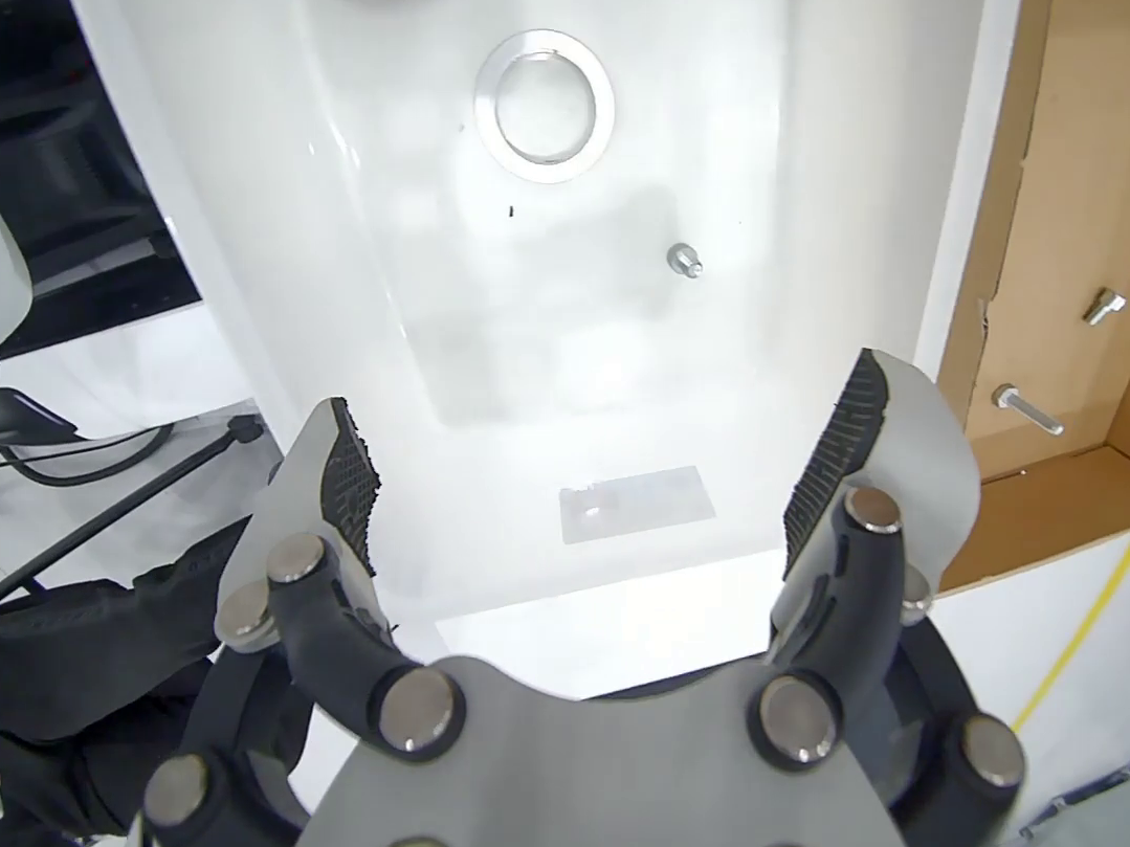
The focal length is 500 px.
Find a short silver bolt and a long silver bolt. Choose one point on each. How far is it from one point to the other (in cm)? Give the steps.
Short silver bolt: at (1105, 304), depth ≈ 26.9 cm
Long silver bolt: at (1027, 408), depth ≈ 28.3 cm
Gap in the image plane ≈ 7.4 cm
Depth gap = 28.3 - 26.9 = 1.4 cm
Total distance = √(gap in the image plane² + depth gap²) = √(7.4² + 1.4²) = 7.5 cm
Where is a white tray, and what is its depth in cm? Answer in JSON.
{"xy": [806, 98], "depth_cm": 19.8}
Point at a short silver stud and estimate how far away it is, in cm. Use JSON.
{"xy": [684, 259], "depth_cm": 21.6}
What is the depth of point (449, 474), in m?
0.27
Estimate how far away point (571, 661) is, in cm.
36.9
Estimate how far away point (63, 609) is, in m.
0.63
